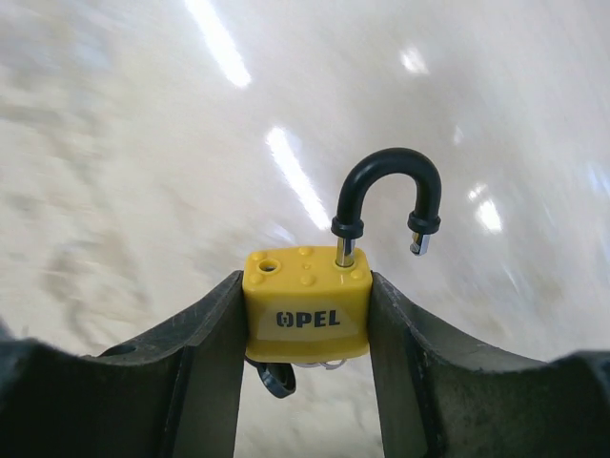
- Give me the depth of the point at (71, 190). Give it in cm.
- The depth is 27 centimetres.
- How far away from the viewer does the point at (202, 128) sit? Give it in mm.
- Maybe 224 millimetres.
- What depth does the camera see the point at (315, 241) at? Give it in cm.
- About 23 centimetres from the camera.
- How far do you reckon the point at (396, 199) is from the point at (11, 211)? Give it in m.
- That's roughly 0.29 metres.
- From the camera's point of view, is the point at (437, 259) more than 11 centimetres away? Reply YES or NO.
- YES
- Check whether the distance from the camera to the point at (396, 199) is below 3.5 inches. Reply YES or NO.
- NO
